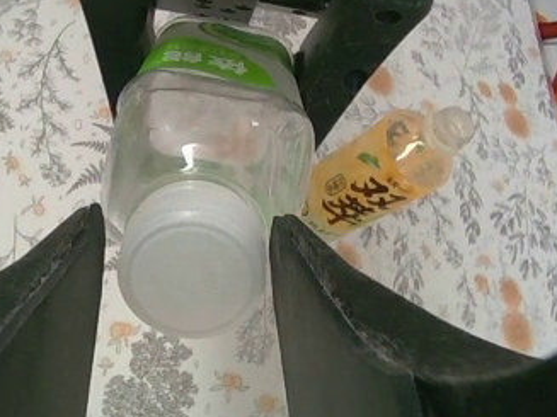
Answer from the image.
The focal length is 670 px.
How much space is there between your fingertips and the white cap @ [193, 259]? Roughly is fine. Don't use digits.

Seven millimetres

